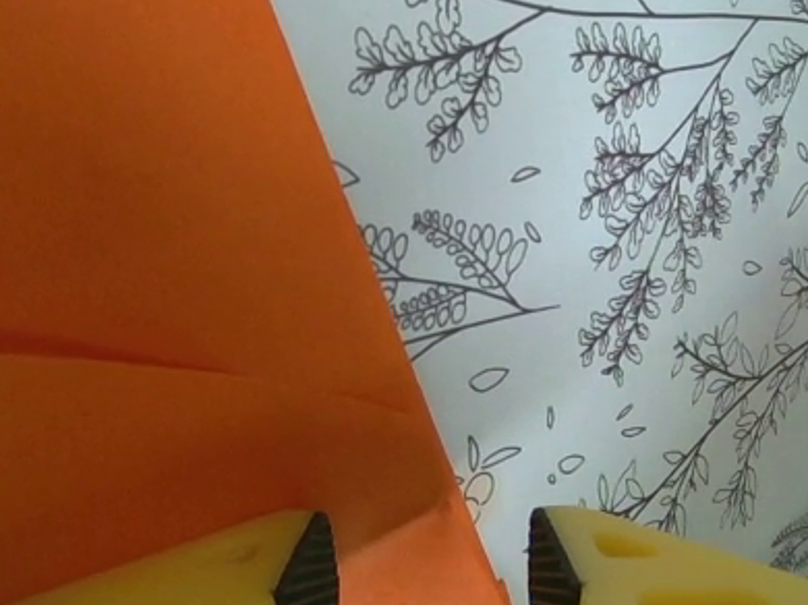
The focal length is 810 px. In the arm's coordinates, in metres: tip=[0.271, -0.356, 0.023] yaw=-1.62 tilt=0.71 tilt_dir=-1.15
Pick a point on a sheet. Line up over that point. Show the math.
Sheet: at (680, 38)
Spot straight below the gripper: (392, 517)
Offset right in the image ≈ 0.053 m
Offset up in the image ≈ 0.060 m
Image right, in the arm's axes = (cos(yaw), sin(yaw)) = (cos(-1.62), sin(-1.62)) = (-0.049, -0.999)
Image up, in the arm's axes = (-sin(yaw), cos(yaw)) = (0.999, -0.049)
Move = offset right · image right + offset up · image up = 0.053 · (-0.049, -0.999) + 0.060 · (0.999, -0.049) = (0.057, -0.056) m
New position = tip + move = (0.271, -0.356) + (0.057, -0.056) = (0.328, -0.412) m
Distance to move = √(0.057² + (-0.056)²) = 0.080 m
Lined up already (within 0.02 m)? 0.080 ≥ 0.02, so no
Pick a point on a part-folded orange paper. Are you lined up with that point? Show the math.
Part-folded orange paper: at (67, 326)
Spot straight below the gripper: (392, 517)
Offset right in the image ≈ -0.036 m
Offset up in the image ≈ 0.030 m
Image right, in the arm's axes = (cos(yaw), sin(yaw)) = (cos(-1.62), sin(-1.62)) = (-0.049, -0.999)
Image up, in the arm's axes = (-sin(yaw), cos(yaw)) = (0.999, -0.049)
Move = offset right · image right + offset up · image up = -0.036 · (-0.049, -0.999) + 0.030 · (0.999, -0.049) = (0.032, 0.034) m
New position = tip + move = (0.271, -0.356) + (0.032, 0.034) = (0.303, -0.322) m
Distance to move = √(0.032² + 0.034²) = 0.047 m
Lined up (within 0.02 m)? 0.047 ≥ 0.02, so no
